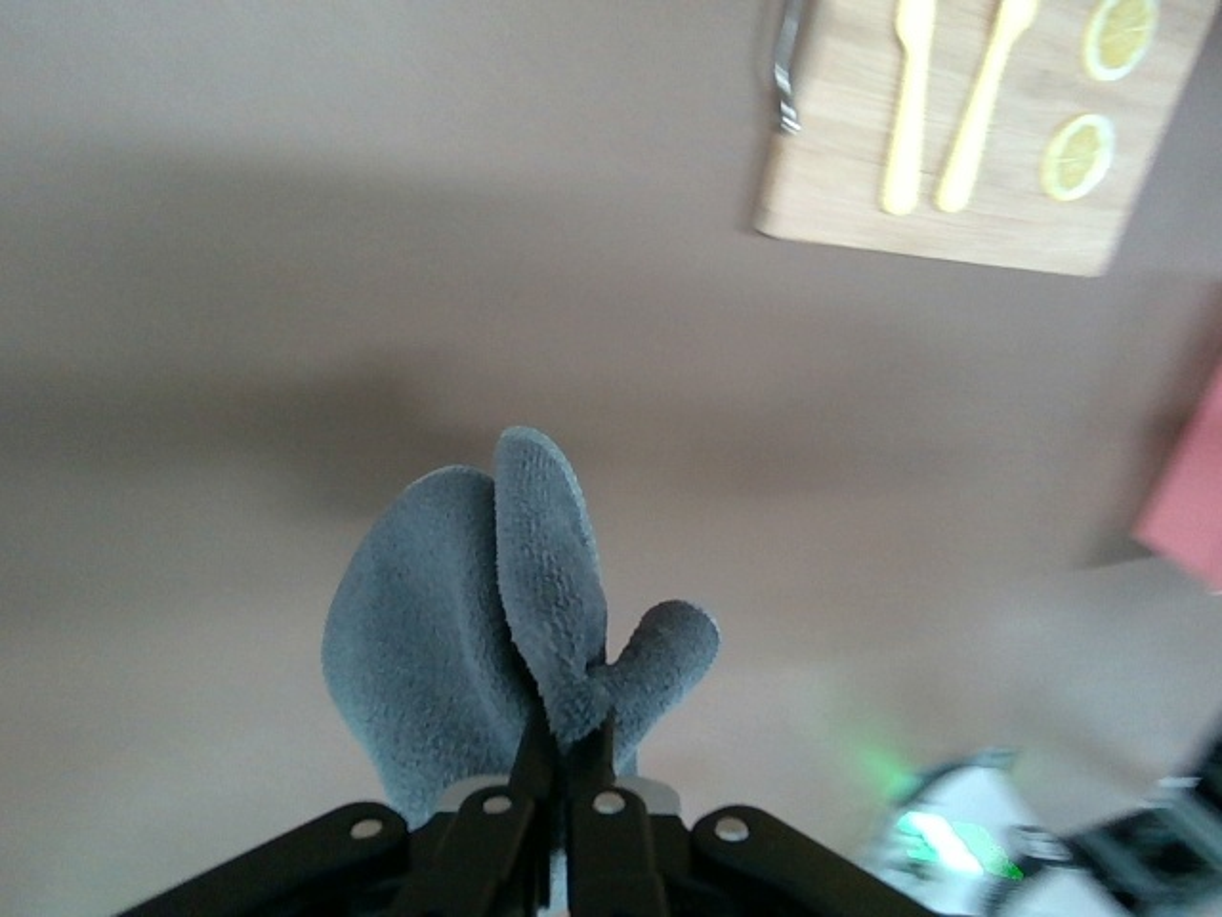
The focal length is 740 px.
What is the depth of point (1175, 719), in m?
1.176
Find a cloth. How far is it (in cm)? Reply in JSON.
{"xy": [459, 619], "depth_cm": 15.0}
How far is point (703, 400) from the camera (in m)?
0.525
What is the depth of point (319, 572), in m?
0.475
